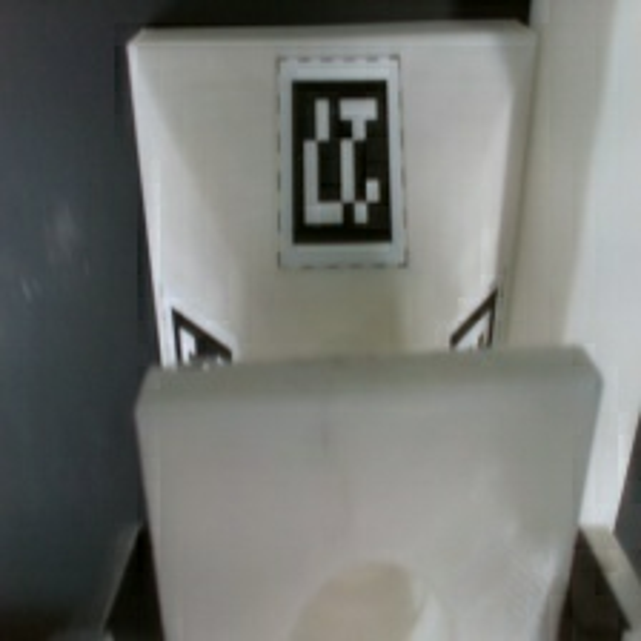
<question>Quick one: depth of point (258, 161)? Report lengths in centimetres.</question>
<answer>10.6</answer>
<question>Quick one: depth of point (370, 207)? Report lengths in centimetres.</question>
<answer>10.8</answer>
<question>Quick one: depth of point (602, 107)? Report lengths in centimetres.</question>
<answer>8.0</answer>
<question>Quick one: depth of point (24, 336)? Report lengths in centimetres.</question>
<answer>11.6</answer>
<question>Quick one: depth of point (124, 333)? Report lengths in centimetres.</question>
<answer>11.7</answer>
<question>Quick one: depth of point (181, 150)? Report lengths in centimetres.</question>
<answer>10.6</answer>
